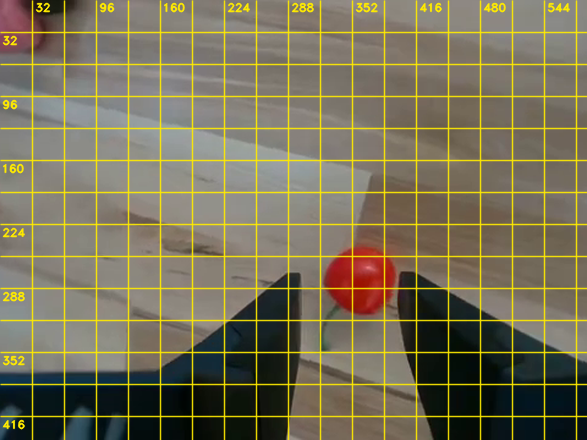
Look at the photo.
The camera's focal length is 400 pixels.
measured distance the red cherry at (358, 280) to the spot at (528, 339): 82 millimetres.
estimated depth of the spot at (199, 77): 170 millimetres.
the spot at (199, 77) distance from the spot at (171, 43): 18 millimetres.
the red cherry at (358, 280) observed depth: 147 millimetres.
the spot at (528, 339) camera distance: 66 millimetres.
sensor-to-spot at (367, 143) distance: 156 millimetres.
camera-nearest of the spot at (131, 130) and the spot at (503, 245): The spot at (503, 245).
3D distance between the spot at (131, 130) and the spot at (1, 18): 63 millimetres.
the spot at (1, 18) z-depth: 168 millimetres.
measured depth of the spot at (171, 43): 170 millimetres.
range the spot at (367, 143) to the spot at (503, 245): 67 millimetres.
